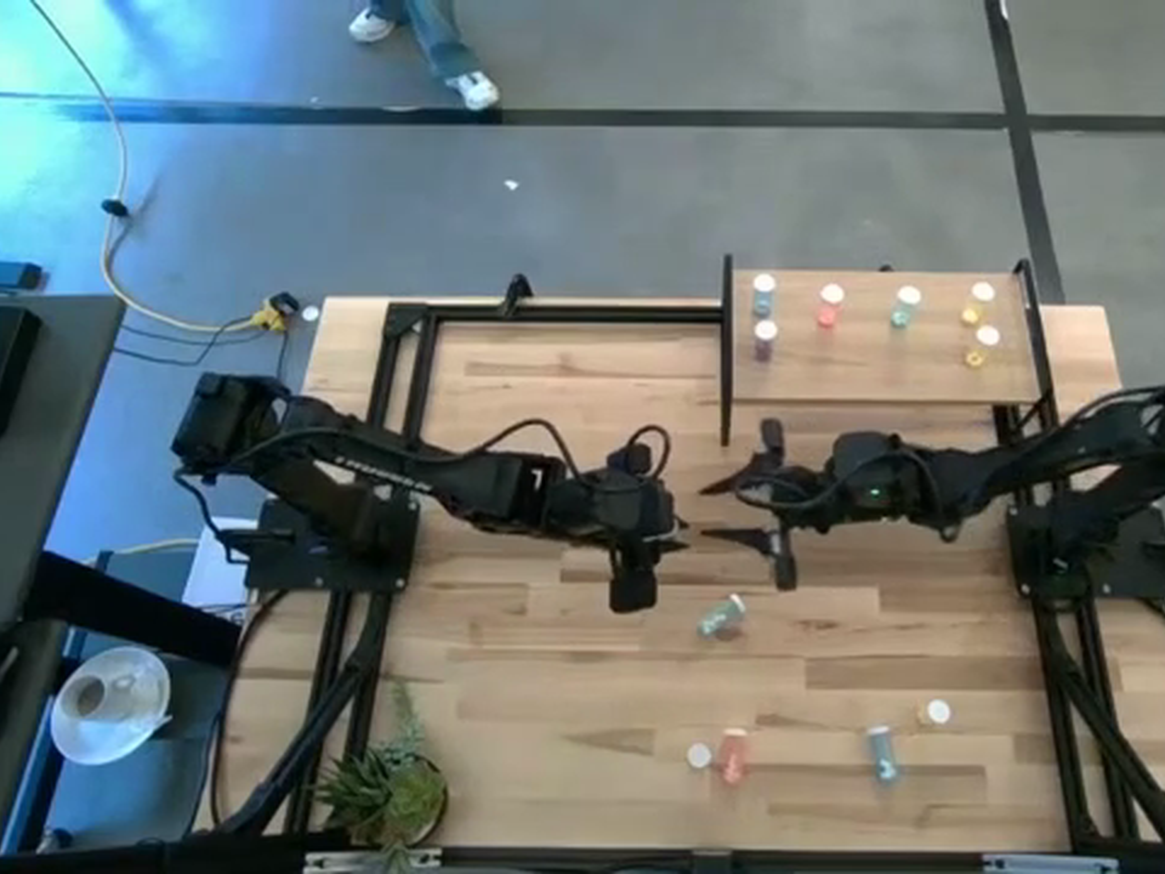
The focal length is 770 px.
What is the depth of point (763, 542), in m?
0.803
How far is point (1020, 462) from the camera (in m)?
0.739
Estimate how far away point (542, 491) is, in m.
0.762
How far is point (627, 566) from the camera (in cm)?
85.5
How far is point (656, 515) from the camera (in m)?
0.806
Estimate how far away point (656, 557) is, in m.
0.862
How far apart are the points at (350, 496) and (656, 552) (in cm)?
35.9
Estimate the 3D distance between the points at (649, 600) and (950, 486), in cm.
33.4
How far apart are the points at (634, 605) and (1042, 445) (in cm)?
44.1
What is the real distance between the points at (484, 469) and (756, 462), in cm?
28.1
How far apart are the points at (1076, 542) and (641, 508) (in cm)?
50.3
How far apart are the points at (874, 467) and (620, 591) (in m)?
0.311
